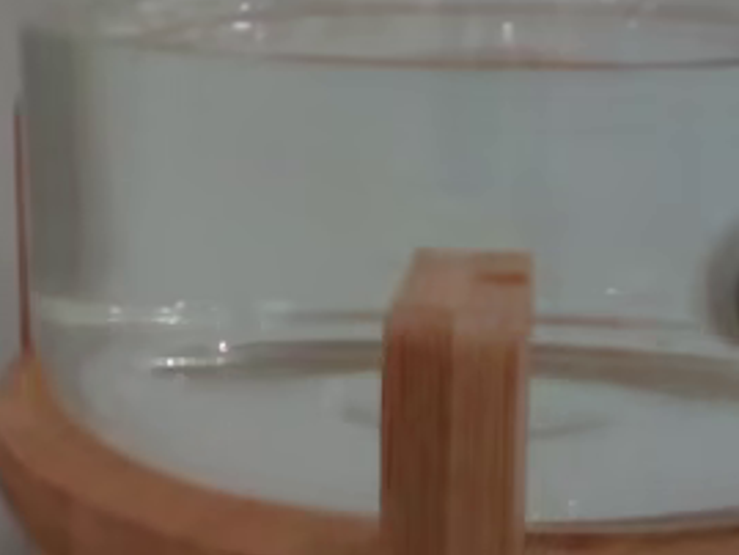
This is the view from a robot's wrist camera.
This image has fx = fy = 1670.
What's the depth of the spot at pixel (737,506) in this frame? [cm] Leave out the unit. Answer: 22.3
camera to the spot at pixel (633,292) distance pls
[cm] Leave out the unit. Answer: 22.8
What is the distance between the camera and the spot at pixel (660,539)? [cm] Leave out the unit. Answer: 21.5
